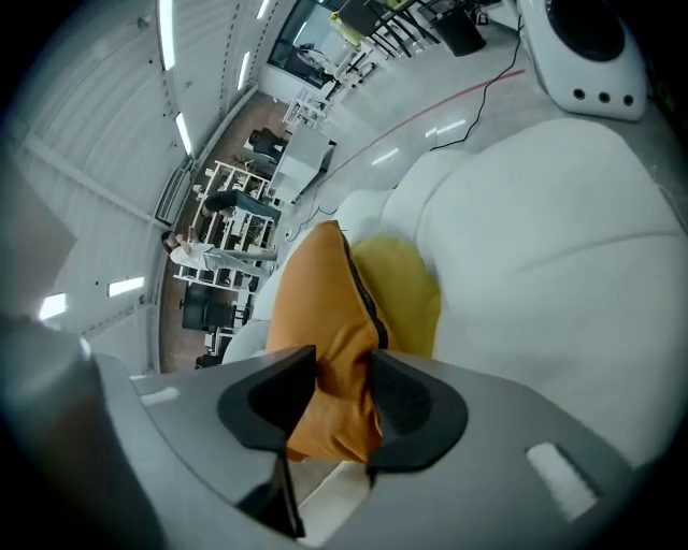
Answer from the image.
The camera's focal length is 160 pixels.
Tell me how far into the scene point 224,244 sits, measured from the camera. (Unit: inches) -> around 128.2 inches
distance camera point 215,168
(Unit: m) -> around 3.177 metres
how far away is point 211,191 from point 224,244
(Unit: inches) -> around 55.3 inches
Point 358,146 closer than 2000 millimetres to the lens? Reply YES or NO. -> YES
